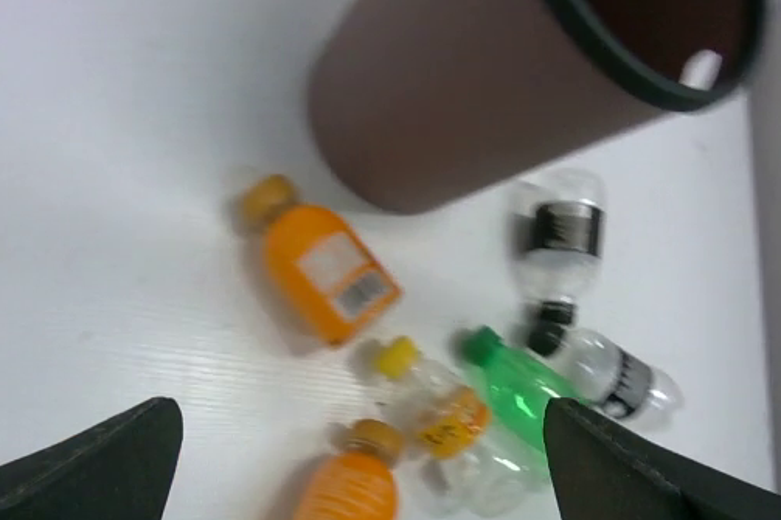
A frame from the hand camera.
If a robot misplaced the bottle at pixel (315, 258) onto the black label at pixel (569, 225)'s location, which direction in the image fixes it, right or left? left
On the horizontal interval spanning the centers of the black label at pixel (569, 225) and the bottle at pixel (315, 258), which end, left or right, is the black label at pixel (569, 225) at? right
